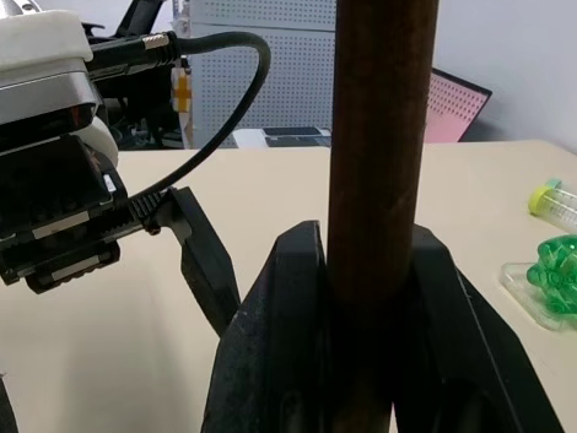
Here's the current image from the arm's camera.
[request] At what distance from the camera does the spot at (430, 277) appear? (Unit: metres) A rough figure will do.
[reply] About 0.07 metres from the camera.
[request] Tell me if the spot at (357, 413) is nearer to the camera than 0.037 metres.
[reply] no
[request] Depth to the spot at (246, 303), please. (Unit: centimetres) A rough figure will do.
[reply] About 7 centimetres.
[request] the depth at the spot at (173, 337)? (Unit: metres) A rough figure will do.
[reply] Approximately 0.32 metres.
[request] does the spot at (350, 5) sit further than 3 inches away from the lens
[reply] no
